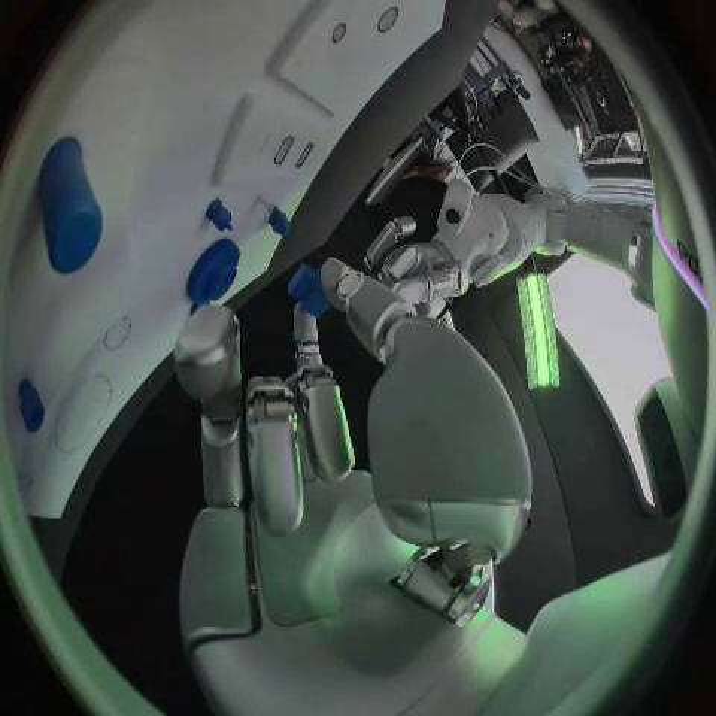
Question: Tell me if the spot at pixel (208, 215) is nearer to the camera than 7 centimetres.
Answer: No.

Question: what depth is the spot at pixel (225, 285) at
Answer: Approximately 17.2 centimetres.

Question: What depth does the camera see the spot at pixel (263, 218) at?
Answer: Maybe 19.4 centimetres.

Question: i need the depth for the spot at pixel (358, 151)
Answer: 27.2 centimetres or so.

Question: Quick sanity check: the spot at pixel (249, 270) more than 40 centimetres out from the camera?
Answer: No.

